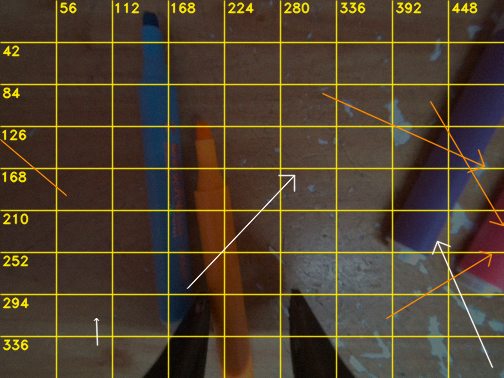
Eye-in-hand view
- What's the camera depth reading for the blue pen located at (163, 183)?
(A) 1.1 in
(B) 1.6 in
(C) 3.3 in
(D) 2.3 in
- (C) 3.3 in
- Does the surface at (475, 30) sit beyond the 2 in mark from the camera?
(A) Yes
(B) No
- (A) Yes
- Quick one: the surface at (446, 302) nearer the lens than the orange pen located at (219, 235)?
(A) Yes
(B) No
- (B) No
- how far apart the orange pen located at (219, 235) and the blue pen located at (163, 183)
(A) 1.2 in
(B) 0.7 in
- (A) 1.2 in
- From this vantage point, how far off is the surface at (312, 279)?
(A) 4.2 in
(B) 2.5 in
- (A) 4.2 in
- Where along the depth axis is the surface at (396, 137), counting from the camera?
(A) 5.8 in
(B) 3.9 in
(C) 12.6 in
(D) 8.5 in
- (B) 3.9 in
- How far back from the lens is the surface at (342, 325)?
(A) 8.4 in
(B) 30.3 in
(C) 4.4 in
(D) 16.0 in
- (C) 4.4 in
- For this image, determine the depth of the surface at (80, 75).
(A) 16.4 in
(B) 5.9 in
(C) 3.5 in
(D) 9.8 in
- (C) 3.5 in
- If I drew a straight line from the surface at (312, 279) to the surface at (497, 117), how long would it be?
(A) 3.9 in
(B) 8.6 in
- (A) 3.9 in
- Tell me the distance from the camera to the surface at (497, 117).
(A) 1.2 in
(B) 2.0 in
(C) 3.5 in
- (C) 3.5 in
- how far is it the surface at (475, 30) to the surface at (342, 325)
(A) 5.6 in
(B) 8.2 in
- (A) 5.6 in
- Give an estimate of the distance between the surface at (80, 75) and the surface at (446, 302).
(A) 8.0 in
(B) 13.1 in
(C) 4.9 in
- (A) 8.0 in
